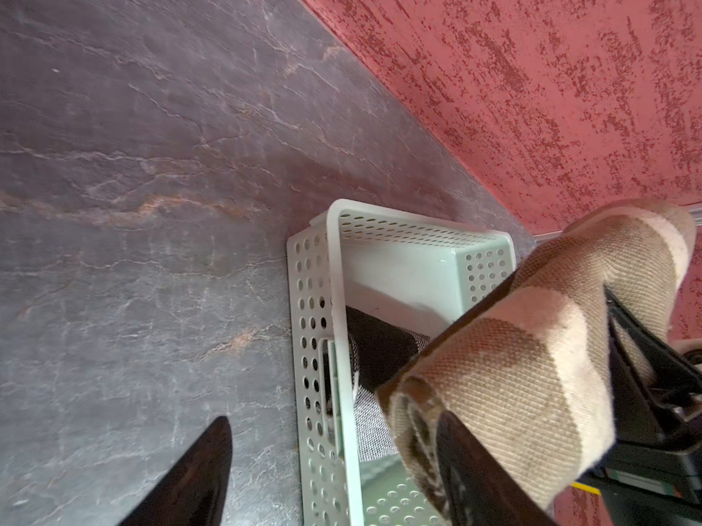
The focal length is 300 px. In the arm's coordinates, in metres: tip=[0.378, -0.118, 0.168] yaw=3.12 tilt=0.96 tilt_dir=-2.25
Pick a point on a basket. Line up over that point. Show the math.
Basket: at (410, 267)
Where the gripper would land: (192, 377)
Error right in the picture ≈ 0.259 m
Error up in the picture ≈ 0.109 m
Picture right, in the arm's axes = (cos(yaw), sin(yaw)) = (cos(3.12), sin(3.12)) = (-1.000, 0.022)
Picture up, in the arm's axes = (-sin(yaw), cos(yaw)) = (-0.022, -1.000)
Move = error right * picture right + error up * picture up = 0.259 * (-1.000, 0.022) + 0.109 * (-0.022, -1.000) = (-0.261, -0.103) m
New position = tip + move = (0.378, -0.118) + (-0.261, -0.103) = (0.117, -0.221) m
Length of the move = sqrt((-0.261)^2 + (-0.103)^2) = 0.281 m
Lined up before moving (within 0.02 m)? 0.281 >= 0.02, so no
